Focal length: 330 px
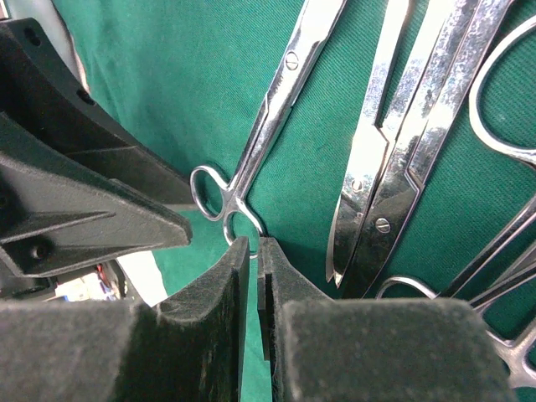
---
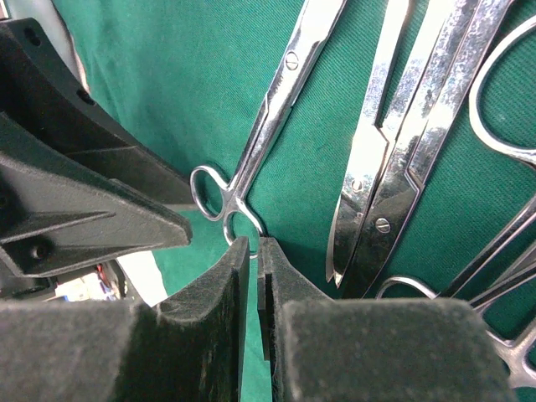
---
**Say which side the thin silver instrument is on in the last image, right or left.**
right

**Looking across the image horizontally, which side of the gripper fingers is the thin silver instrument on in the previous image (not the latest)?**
right

